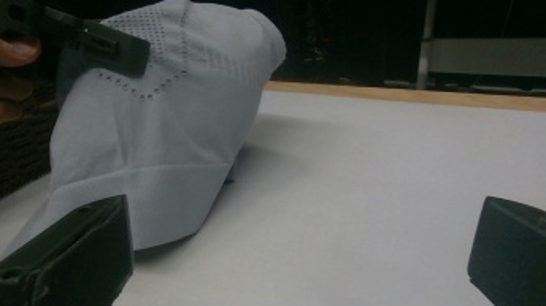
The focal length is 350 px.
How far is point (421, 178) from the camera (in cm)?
29.4
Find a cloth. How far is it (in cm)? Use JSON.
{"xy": [151, 130], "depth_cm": 24.3}
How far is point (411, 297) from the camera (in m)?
0.201
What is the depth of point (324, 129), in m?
0.397
